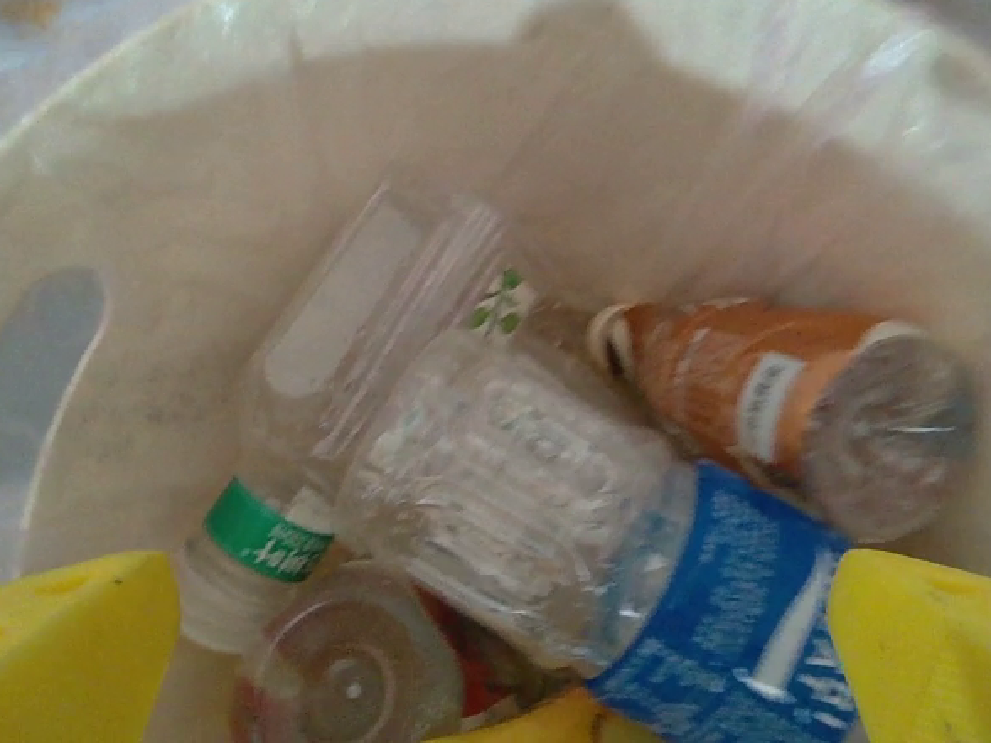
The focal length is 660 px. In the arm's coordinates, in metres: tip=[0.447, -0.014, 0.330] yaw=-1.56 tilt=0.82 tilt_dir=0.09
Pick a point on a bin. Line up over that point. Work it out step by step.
Bin: pixel (708, 118)
Going straight down, the gripper lands at: (526, 580)
Error right in the picture ≈ 0.052 m
Error up in the picture ≈ 0.119 m
Picture right, in the arm's axes = (cos(yaw), sin(yaw)) = (cos(-1.56), sin(-1.56)) = (0.011, -1.000)
Picture up, in the arm's axes = (-sin(yaw), cos(yaw)) = (1.000, 0.011)
Move = error right · picture right + error up · picture up = 0.052 · (0.011, -1.000) + 0.119 · (1.000, 0.011) = (0.120, -0.051) m
New position = tip + move = (0.447, -0.014) + (0.120, -0.051) = (0.567, -0.065) m
Distance to move = √(0.120² + (-0.051)²) = 0.130 m
Already lined up (within 0.02 m)? 0.130 ≥ 0.02, so no
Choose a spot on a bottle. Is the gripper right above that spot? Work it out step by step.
Bottle: pixel (843, 410)
Going straight down, the gripper lands at: (526, 580)
Error right in the picture ≈ 0.076 m
Error up in the picture ≈ 0.038 m
Picture right, in the arm's axes = (cos(yaw), sin(yaw)) = (cos(-1.56), sin(-1.56)) = (0.011, -1.000)
Picture up, in the arm's axes = (-sin(yaw), cos(yaw)) = (1.000, 0.011)
Move = error right · picture right + error up · picture up = 0.076 · (0.011, -1.000) + 0.038 · (1.000, 0.011) = (0.039, -0.076) m
New position = tip + move = (0.447, -0.014) + (0.039, -0.076) = (0.486, -0.090) m
Distance to move = √(0.039² + (-0.076)²) = 0.085 m
Lined up (within 0.02 m)? 0.085 ≥ 0.02, so no
